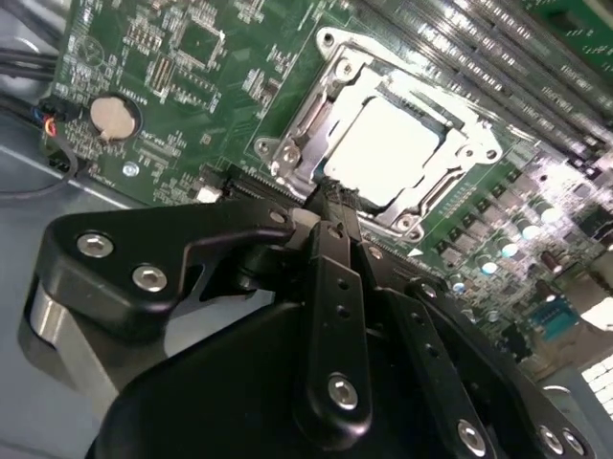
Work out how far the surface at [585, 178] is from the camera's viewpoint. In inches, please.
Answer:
That's 6.7 in.
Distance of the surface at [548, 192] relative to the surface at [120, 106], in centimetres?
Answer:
Close to 21.0 cm.
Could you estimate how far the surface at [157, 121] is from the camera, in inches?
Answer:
The camera is 7.0 in from the surface at [157, 121].
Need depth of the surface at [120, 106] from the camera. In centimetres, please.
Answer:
Roughly 16.9 cm from the viewpoint.
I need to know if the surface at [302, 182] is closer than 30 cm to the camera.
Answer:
yes
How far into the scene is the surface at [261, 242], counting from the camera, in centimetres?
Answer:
10.3 cm, roughly.
